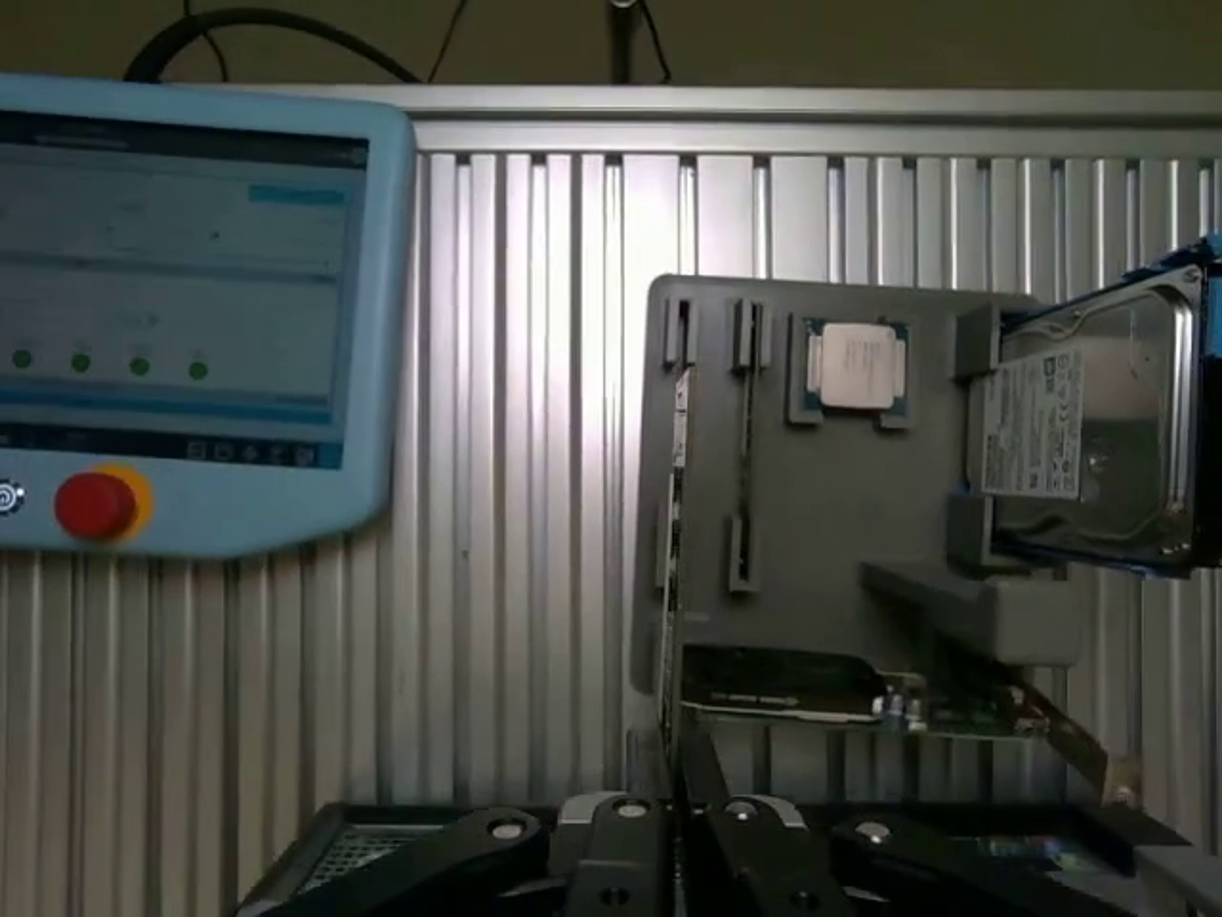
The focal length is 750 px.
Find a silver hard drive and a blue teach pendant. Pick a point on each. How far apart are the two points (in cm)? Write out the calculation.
Silver hard drive: at (1089, 440), depth ~ 28.7 cm
Blue teach pendant: at (182, 306), depth ~ 36.5 cm
Offset in the image plane ~ 40.0 cm
Depth offset = 36.5 - 28.7 = 7.8 cm
Straight-line distance = sqrt(offset in the image plane**2 + depth offset**2) = sqrt(40.0**2 + 7.8**2) = 40.8 cm
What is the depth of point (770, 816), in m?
0.107
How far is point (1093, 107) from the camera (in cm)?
40.0
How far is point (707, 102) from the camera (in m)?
0.400
